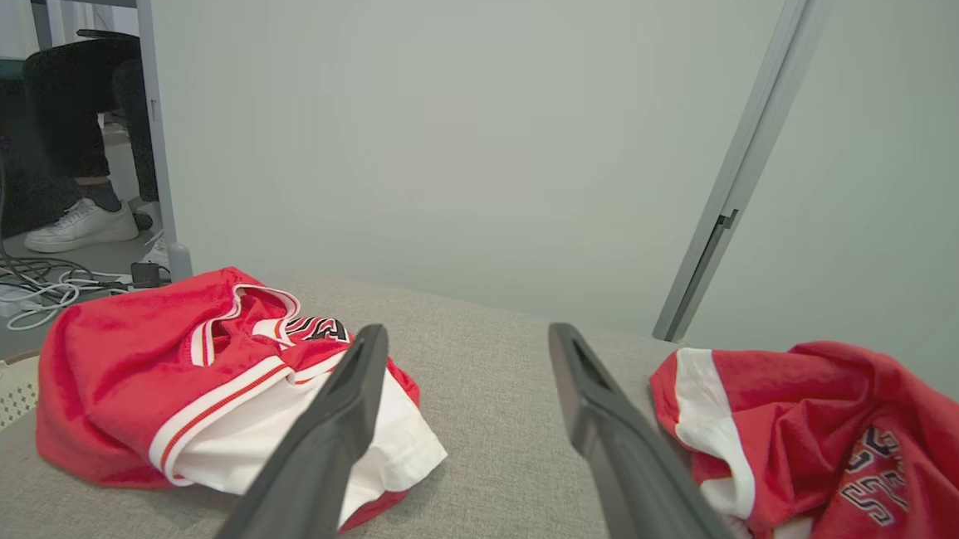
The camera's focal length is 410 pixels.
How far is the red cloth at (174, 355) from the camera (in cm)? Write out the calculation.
Physical size ~ 18.4 cm
Endpoints: (49, 461), (260, 284)
Size in the image = sqrt((260 - 49)**2 + (461 - 284)**2) = 275 px
Distance = focal length * physical size / size in the image = 410 * 18.4 / 275 = 27.4 cm
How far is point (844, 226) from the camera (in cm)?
67.5
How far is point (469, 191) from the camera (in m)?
0.706
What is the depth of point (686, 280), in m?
0.748
